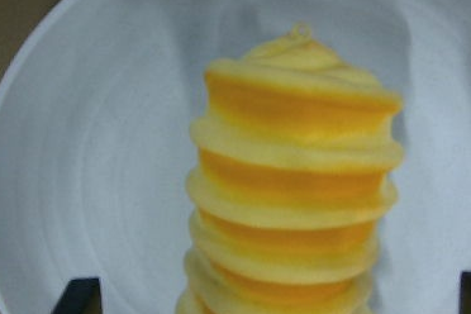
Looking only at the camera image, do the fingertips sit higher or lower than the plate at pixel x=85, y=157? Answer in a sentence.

The fingertips are lower in the camera image.

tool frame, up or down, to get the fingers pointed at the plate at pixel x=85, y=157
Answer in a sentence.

In the gripper's frame, the vertical direction toward the plate at pixel x=85, y=157 is up.

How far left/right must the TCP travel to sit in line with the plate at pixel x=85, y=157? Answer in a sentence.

Relative to the jaws, the side-to-side position of the plate at pixel x=85, y=157 is 2.5 in to the left.

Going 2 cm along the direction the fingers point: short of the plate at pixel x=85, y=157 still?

yes

